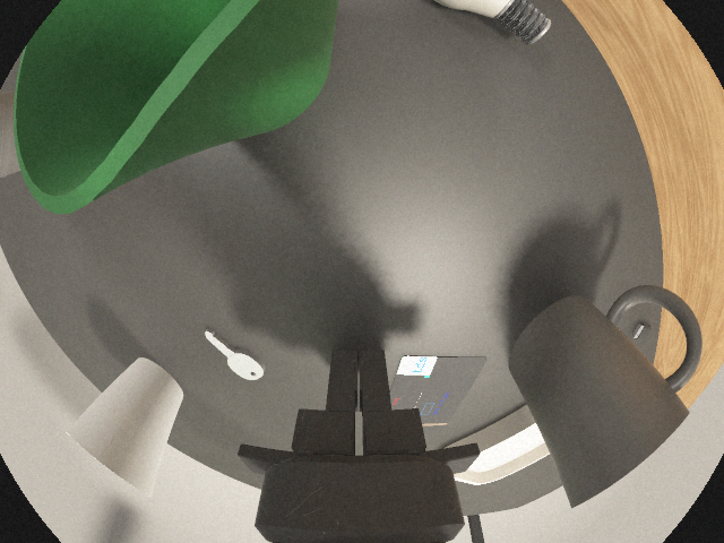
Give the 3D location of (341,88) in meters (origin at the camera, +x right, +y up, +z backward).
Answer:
(-0.008, 0.067, -0.075)

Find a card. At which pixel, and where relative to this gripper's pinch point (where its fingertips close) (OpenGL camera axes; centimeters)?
[433,386], offset (4.6, -2.1, -1.0)

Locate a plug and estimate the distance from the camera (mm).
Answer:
(638, 332), 126 mm

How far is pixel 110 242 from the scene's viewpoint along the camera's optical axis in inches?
3.93

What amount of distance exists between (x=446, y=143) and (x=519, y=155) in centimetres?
3.4

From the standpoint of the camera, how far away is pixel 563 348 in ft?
0.303

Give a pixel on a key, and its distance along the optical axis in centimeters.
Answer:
(238, 358), 12.8 centimeters

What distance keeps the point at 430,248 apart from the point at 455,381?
0.299 feet

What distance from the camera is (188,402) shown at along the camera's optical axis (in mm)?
164

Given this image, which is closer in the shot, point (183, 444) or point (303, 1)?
point (303, 1)

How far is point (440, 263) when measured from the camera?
0.105 meters

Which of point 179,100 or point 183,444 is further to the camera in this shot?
point 183,444

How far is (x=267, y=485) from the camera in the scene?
53 mm

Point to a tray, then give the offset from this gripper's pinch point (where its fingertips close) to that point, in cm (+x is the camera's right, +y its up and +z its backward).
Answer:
(506,453), offset (16.8, -16.0, -7.3)

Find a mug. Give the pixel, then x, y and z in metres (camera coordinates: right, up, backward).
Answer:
(588, 381), at (0.100, -0.049, -0.071)

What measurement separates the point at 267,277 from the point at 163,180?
0.071 meters

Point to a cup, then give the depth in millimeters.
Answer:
(181,106), 17 millimeters

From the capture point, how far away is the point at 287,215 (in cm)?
9.7

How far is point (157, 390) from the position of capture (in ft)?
0.423

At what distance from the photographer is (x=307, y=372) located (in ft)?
0.446

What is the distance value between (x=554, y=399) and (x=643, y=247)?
0.134 metres

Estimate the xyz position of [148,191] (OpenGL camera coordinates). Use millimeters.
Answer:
(-106, 40, -89)
